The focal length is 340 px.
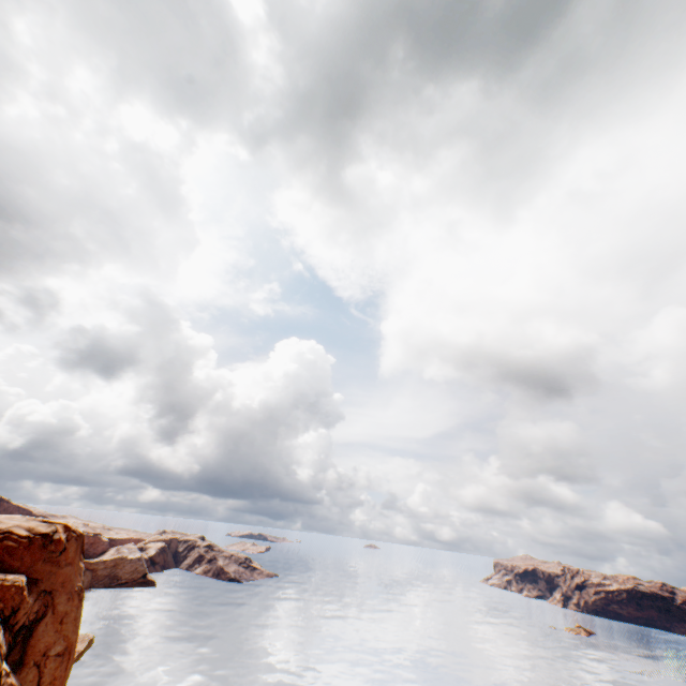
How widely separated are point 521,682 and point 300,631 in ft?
146

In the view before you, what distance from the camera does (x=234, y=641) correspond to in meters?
66.6

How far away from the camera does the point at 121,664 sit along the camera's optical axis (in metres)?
52.8

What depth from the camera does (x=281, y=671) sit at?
5672 centimetres

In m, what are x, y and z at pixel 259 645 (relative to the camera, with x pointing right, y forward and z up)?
(-15.98, 66.00, -58.27)

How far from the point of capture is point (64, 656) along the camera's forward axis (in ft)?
121

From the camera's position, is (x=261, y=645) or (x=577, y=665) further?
(x=577, y=665)

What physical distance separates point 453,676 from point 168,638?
53.3m

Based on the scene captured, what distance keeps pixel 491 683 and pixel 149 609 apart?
73471 millimetres

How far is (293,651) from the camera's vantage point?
6538 cm

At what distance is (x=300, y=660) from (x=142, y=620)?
118ft

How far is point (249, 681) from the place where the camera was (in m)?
52.3

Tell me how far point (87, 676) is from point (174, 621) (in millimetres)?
28561

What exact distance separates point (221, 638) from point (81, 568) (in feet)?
128

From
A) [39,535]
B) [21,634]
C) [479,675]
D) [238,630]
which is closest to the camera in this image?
[21,634]

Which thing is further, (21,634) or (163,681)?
(163,681)

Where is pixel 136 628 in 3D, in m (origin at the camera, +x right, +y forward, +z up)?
(-40.34, 67.06, -55.85)

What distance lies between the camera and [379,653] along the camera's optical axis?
69.7 m

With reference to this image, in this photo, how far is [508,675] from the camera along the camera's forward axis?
217 ft

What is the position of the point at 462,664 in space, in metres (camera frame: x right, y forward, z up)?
(24.17, 69.38, -64.93)

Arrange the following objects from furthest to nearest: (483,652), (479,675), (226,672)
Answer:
(483,652) → (479,675) → (226,672)

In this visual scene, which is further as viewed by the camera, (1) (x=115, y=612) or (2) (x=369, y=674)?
(1) (x=115, y=612)

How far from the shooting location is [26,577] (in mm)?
33719
